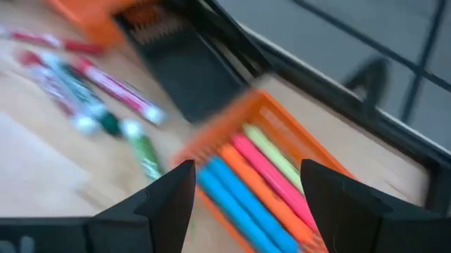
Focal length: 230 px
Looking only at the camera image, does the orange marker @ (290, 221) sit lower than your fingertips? Yes.
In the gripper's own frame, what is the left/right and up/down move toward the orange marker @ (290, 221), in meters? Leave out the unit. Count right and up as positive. [0.051, -0.104]
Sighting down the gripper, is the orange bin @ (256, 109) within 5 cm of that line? Yes.
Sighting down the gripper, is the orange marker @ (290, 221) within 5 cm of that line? No.
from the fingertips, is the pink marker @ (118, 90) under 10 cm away No.
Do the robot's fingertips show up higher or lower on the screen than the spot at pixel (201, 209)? Higher.
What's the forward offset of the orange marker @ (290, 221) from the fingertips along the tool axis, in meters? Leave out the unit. 0.076
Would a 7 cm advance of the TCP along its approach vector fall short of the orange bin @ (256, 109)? Yes.
